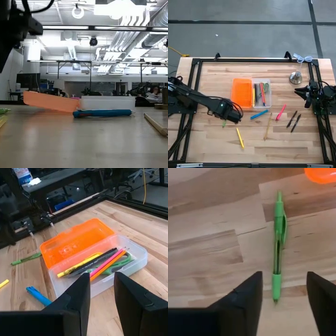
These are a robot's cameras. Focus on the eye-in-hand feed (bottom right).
Sideways adjustment for the green pen at pixel (278,249)? Reply in plain English.
=> 0.4 centimetres to the left to line up with the green pen at pixel (278,249).
Give the along-axis distance from the fingertip plane to the green pen at pixel (278,249). Tell me briefly.
=> 8.0 centimetres.
